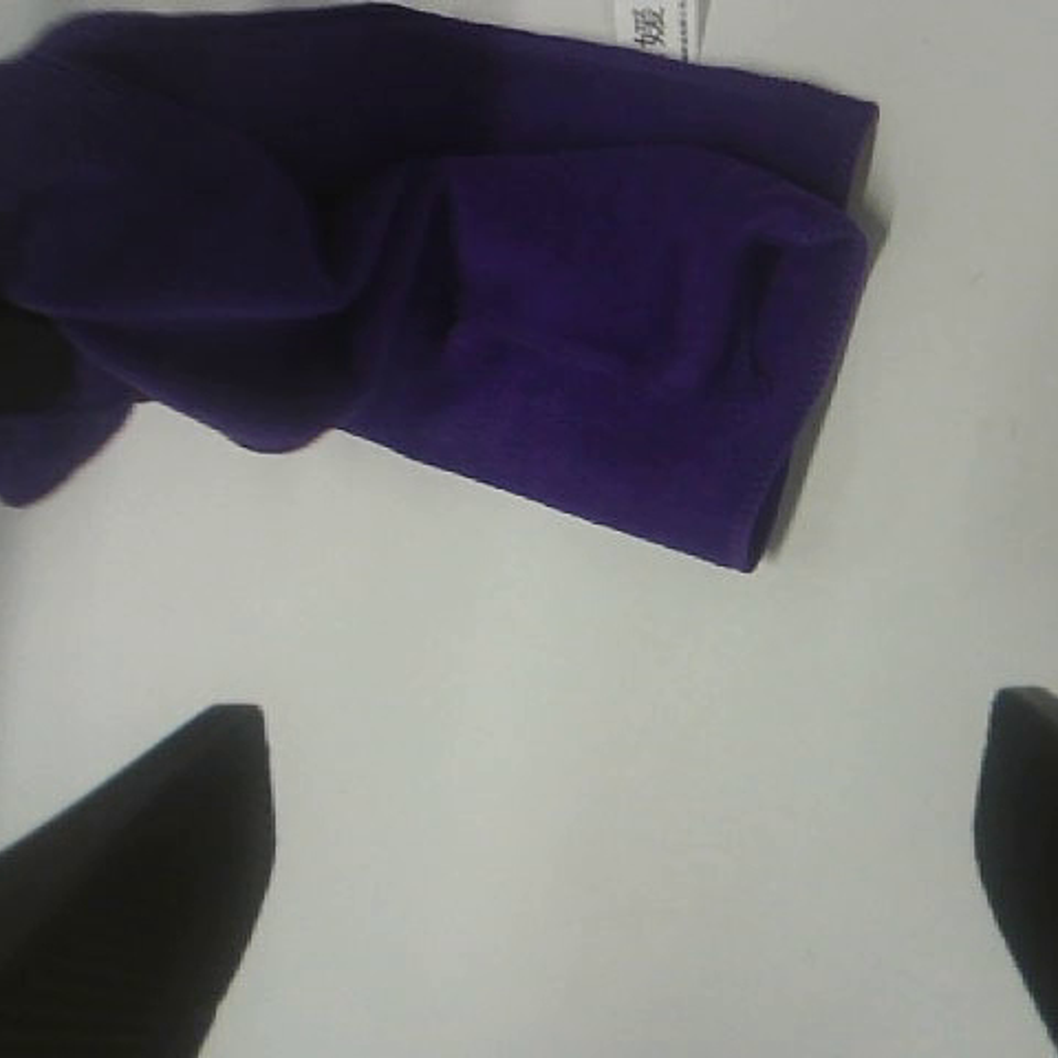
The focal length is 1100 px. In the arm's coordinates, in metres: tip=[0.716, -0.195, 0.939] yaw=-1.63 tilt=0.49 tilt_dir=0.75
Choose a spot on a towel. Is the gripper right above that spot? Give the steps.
Towel: at (466, 289)
Going straight down, the gripper lands at: (849, 587)
Offset right in the image: about -0.109 m
Offset up in the image: about 0.082 m
Image right, in the arm's axes = (cos(yaw), sin(yaw)) = (cos(-1.63), sin(-1.63)) = (-0.059, -0.998)
Image up, in the arm's axes = (-sin(yaw), cos(yaw)) = (0.998, -0.059)
Move = offset right * image right + offset up * image up = -0.109 * (-0.059, -0.998) + 0.082 * (0.998, -0.059) = (0.088, 0.104) m
New position = tip + move = (0.716, -0.195) + (0.088, 0.104) = (0.804, -0.091) m
Length of the move = sqrt(0.088^2 + 0.104^2) = 0.136 m
Lined up (within 0.02 m)? 0.136 >= 0.02, so no
